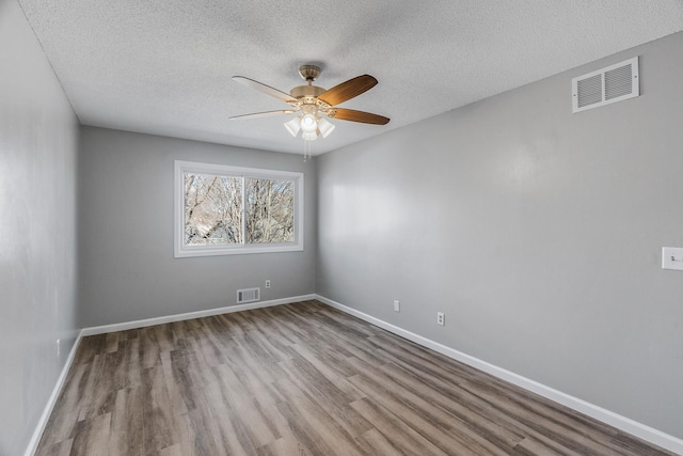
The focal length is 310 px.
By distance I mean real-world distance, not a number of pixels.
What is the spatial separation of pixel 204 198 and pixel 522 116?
3.92 m

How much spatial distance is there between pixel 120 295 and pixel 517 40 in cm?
458

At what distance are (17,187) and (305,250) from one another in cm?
377

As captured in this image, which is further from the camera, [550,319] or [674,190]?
[550,319]

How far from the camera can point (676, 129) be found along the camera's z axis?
70.5 inches

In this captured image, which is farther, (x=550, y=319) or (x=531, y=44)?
(x=550, y=319)

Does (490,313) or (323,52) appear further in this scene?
(490,313)

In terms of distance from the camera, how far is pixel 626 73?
6.42 ft

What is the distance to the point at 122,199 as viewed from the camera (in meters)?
3.73

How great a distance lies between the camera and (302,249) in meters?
5.11

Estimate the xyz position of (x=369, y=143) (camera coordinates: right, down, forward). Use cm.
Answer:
(37, -110, 407)

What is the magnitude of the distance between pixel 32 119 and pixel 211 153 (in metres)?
2.52

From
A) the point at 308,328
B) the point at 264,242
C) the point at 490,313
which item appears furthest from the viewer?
the point at 264,242

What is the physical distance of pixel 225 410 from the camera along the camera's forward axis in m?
2.18

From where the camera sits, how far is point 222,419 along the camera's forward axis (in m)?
2.09

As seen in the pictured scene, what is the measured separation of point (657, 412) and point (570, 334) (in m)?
0.56

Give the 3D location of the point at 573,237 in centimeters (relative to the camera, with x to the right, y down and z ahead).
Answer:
(165, 7, 221)

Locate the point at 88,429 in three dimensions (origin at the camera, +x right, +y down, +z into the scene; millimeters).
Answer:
(-1612, 1283, 1979)

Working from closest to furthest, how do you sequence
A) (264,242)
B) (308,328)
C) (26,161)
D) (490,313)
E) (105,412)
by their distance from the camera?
(26,161) → (105,412) → (490,313) → (308,328) → (264,242)

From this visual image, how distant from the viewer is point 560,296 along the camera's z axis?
228cm

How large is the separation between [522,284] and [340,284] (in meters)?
2.61

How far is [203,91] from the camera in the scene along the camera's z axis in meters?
2.58

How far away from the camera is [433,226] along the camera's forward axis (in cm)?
321
